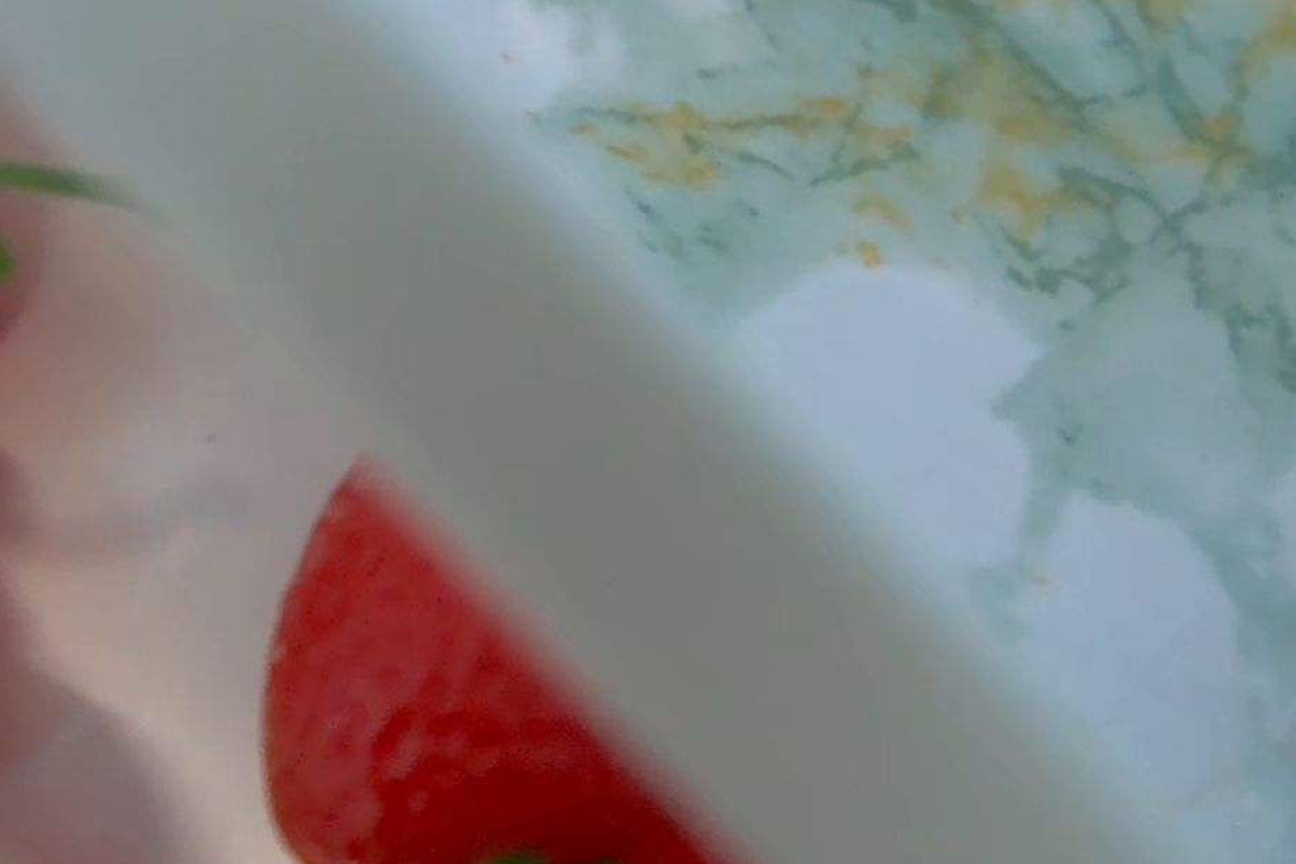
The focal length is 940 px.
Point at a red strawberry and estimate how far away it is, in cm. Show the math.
Pixel: (434, 757)
Edges: (279, 824), (517, 638)
Span in the image = √((517 − 279)² + (824 − 638)²) = 302 px
Actual span ≈ 2.3 cm
Distance from the camera = focal length × actual span ÷ span in the image = 940 × 2.3 ÷ 302 = 7.2 cm
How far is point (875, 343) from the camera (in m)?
0.104
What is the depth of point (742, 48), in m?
0.104
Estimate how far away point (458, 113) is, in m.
0.099
